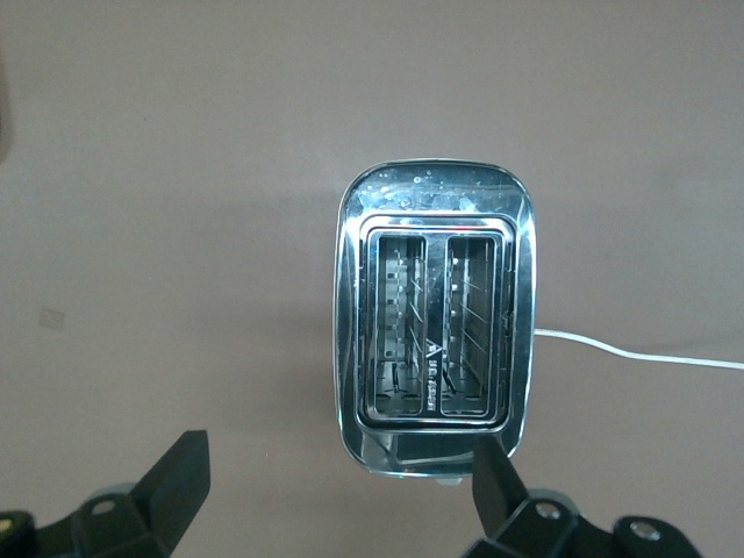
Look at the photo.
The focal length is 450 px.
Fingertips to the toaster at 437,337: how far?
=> That's about 19.6 cm.
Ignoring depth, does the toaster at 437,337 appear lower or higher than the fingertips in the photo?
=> The toaster at 437,337 is higher in the photo.
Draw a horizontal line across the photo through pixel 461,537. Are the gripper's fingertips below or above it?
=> The gripper's fingertips appear above pixel 461,537 in the photo.
